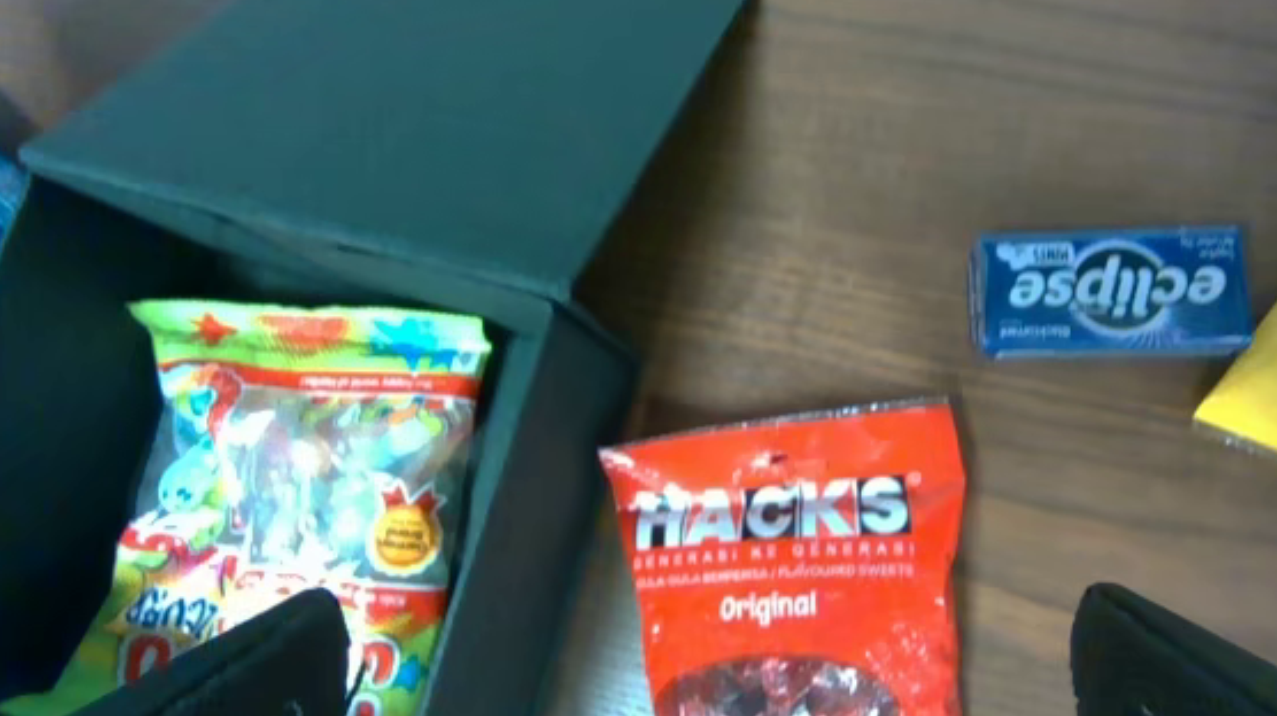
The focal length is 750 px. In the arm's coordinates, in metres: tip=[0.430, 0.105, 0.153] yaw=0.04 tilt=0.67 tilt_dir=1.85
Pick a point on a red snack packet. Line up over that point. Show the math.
Red snack packet: pixel (788, 515)
Spot straight below the gripper: (782, 586)
Gap right in the picture ≈ 0.002 m
Gap up in the picture ≈ 0.021 m
Picture right, in the arm's axes = (cos(yaw), sin(yaw)) = (cos(0.04), sin(0.04)) = (0.999, 0.040)
Picture up, in the arm's axes = (-sin(yaw), cos(yaw)) = (-0.040, 0.999)
Move = gap right * picture right + gap up * picture up = 0.002 * (0.999, 0.040) + 0.021 * (-0.040, 0.999) = (0.001, 0.021) m
New position = tip + move = (0.430, 0.105) + (0.001, 0.021) = (0.431, 0.126) m
Length of the move = sqrt(0.001^2 + 0.021^2) = 0.021 m
Lined up already (within 0.02 m)? 0.021 >= 0.02, so no
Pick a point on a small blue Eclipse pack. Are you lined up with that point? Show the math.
Small blue Eclipse pack: pixel (1131, 292)
Spot straight below the gripper: (782, 586)
Gap right in the picture ≈ 0.107 m
Gap up in the picture ≈ 0.087 m
Picture right, in the arm's axes = (cos(yaw), sin(yaw)) = (cos(0.04), sin(0.04)) = (0.999, 0.040)
Picture up, in the arm's axes = (-sin(yaw), cos(yaw)) = (-0.040, 0.999)
Move = gap right * picture right + gap up * picture up = 0.107 * (0.999, 0.040) + 0.087 * (-0.040, 0.999) = (0.103, 0.091) m
New position = tip + move = (0.430, 0.105) + (0.103, 0.091) = (0.533, 0.196) m
Length of the move = sqrt(0.103^2 + 0.091^2) = 0.137 m
Lined up (within 0.02 m)? 0.137 >= 0.02, so no
